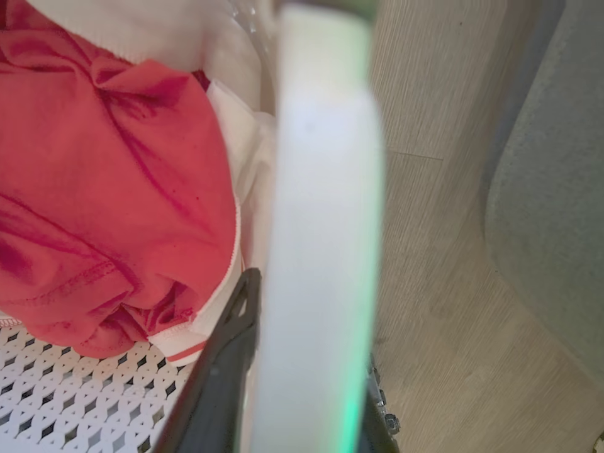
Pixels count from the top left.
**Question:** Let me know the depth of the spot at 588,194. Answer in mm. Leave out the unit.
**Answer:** 163

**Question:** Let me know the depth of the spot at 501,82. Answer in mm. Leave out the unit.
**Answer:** 296

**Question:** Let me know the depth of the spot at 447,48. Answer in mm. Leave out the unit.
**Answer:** 287

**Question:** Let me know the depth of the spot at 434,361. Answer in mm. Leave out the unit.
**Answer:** 447

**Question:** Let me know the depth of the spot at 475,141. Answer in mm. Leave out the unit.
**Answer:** 316

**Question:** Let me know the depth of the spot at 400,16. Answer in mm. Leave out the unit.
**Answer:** 278

